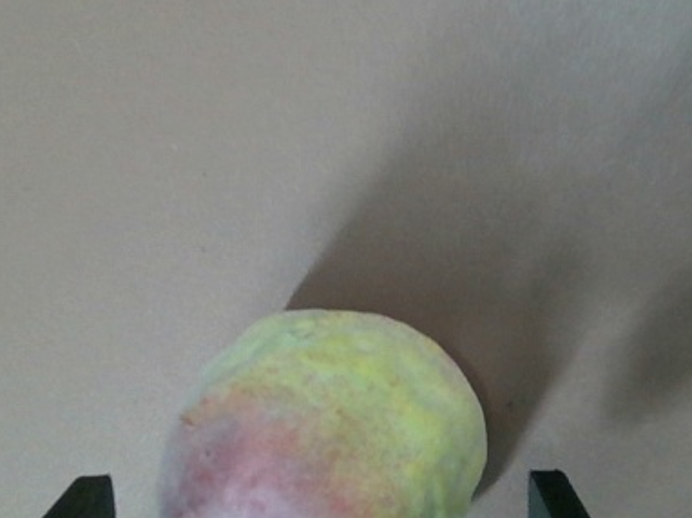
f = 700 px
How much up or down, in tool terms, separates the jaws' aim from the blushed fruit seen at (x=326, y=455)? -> Up 19mm
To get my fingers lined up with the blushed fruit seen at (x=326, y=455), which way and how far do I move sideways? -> Right 2mm
